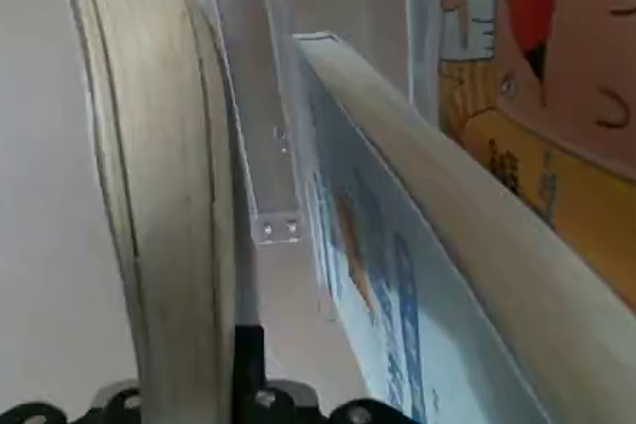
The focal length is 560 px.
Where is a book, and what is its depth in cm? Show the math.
Pixel: (147, 165)
Opposite edges: (97, 156), (227, 127)
Span in the image = √((227 - 97)² + (156 - 127)²) = 133 px
Actual span ≈ 2.2 cm
Depth = focal length × actual span / span in the image = 560 × 2.2 / 133 = 9.3 cm
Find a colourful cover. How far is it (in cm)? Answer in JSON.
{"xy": [550, 22], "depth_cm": 11.7}
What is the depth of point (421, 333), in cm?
16.8
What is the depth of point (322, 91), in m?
0.235
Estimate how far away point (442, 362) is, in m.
0.155
